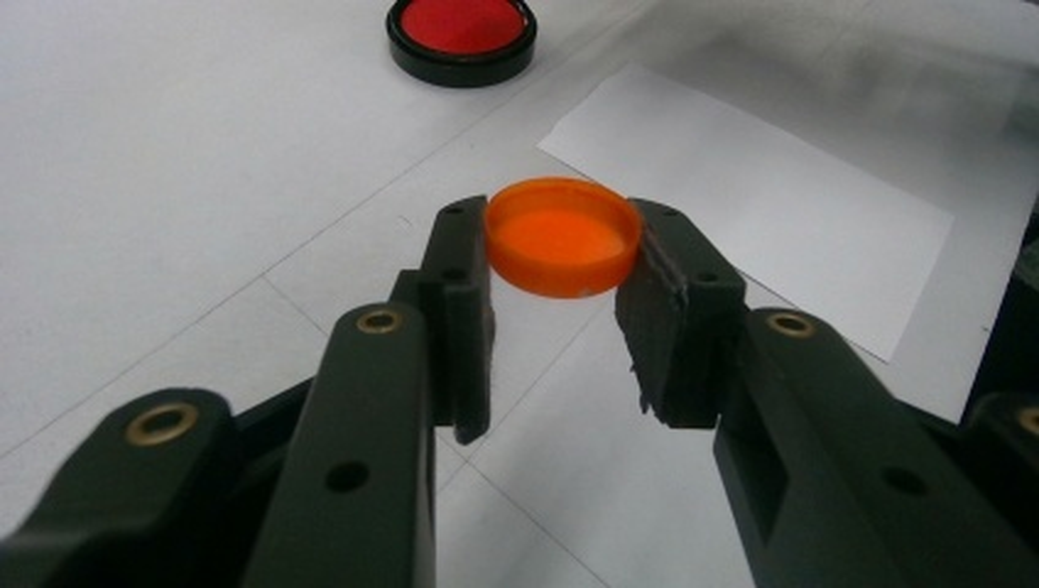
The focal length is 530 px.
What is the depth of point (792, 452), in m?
0.064
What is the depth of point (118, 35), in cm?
23.8
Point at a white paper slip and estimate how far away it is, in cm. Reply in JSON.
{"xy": [817, 226], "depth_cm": 20.6}
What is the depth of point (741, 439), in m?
0.082
